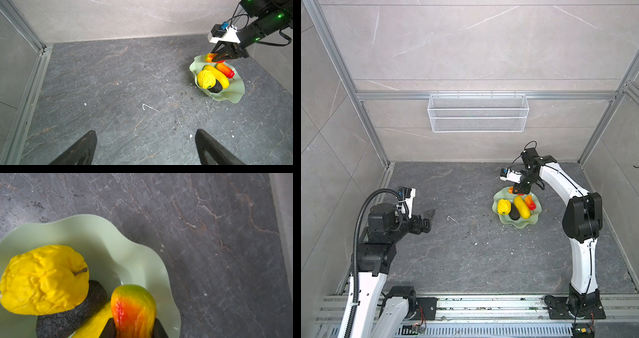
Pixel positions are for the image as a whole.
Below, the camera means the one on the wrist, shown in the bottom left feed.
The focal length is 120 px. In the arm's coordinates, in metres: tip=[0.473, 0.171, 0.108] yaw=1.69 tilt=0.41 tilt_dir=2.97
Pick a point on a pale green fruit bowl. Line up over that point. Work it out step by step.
Pale green fruit bowl: pixel (81, 223)
Spot straight below the gripper: (133, 323)
Gap right in the image ≈ -0.047 m
Gap up in the image ≈ 0.077 m
Image right, in the arm's axes = (cos(yaw), sin(yaw)) = (cos(1.69), sin(1.69)) = (-0.119, 0.993)
Image up, in the arm's axes = (-sin(yaw), cos(yaw)) = (-0.993, -0.119)
Move = gap right * image right + gap up * image up = -0.047 * (-0.119, 0.993) + 0.077 * (-0.993, -0.119) = (-0.071, -0.056) m
Target = tip + move = (0.473, 0.171) + (-0.071, -0.056) = (0.402, 0.115) m
Length of the move = sqrt((-0.071)^2 + (-0.056)^2) = 0.090 m
Lined up before moving (within 0.02 m)? 0.090 >= 0.02, so no
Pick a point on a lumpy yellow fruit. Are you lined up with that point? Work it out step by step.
Lumpy yellow fruit: pixel (43, 278)
Spot straight below the gripper: (133, 323)
Gap right in the image ≈ -0.072 m
Gap up in the image ≈ 0.033 m
Image right, in the arm's axes = (cos(yaw), sin(yaw)) = (cos(1.69), sin(1.69)) = (-0.119, 0.993)
Image up, in the arm's axes = (-sin(yaw), cos(yaw)) = (-0.993, -0.119)
Move = gap right * image right + gap up * image up = -0.072 * (-0.119, 0.993) + 0.033 * (-0.993, -0.119) = (-0.024, -0.075) m
Target = tip + move = (0.473, 0.171) + (-0.024, -0.075) = (0.449, 0.096) m
Length of the move = sqrt((-0.024)^2 + (-0.075)^2) = 0.079 m
Lined up (within 0.02 m)? 0.079 >= 0.02, so no
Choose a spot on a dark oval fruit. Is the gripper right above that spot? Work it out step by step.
Dark oval fruit: pixel (66, 320)
Spot straight below the gripper: (133, 323)
Gap right in the image ≈ -0.071 m
Gap up in the image ≈ -0.022 m, after correcting for the viewing angle (in raw pixels, the point is above the landing spot)
Image right, in the arm's axes = (cos(yaw), sin(yaw)) = (cos(1.69), sin(1.69)) = (-0.119, 0.993)
Image up, in the arm's axes = (-sin(yaw), cos(yaw)) = (-0.993, -0.119)
Move = gap right * image right + gap up * image up = -0.071 * (-0.119, 0.993) + (-0.022) * (-0.993, -0.119) = (0.030, -0.068) m
Target = tip + move = (0.473, 0.171) + (0.030, -0.068) = (0.503, 0.103) m
Length of the move = sqrt(0.030^2 + (-0.068)^2) = 0.074 m
Lined up (within 0.02 m)? 0.074 >= 0.02, so no
